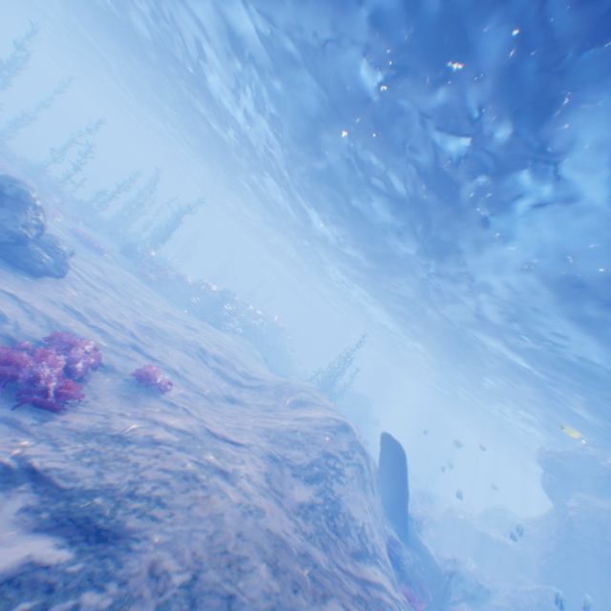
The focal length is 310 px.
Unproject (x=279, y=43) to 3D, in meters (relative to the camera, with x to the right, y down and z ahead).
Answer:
(-1.04, -10.39, 12.12)

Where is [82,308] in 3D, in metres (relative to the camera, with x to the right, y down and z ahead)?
(-8.11, 0.12, 11.12)

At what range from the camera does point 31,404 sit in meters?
5.80

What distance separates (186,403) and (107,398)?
2377 mm

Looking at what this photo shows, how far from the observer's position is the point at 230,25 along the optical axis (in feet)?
43.6

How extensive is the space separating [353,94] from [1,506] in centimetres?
1412

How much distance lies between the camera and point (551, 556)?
1817cm

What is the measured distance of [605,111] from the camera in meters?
6.79

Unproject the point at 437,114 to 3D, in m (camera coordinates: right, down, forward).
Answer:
(4.21, -6.09, 9.73)

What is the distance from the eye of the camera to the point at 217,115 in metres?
22.3

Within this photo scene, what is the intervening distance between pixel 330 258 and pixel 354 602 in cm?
2803

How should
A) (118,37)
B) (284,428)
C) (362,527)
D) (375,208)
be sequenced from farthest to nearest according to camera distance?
1. (118,37)
2. (375,208)
3. (284,428)
4. (362,527)

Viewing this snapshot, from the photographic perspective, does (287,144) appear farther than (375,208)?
Yes

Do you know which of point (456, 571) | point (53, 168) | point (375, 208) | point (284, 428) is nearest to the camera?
point (284, 428)

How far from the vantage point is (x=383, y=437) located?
14.6 m

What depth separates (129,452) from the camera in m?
5.52

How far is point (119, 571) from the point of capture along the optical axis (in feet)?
11.4

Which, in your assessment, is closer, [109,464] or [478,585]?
[109,464]

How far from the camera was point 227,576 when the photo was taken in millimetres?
3867

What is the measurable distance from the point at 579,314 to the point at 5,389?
717 inches

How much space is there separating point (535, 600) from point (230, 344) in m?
22.2

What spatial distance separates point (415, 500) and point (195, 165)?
4720 centimetres

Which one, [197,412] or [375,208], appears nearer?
[197,412]
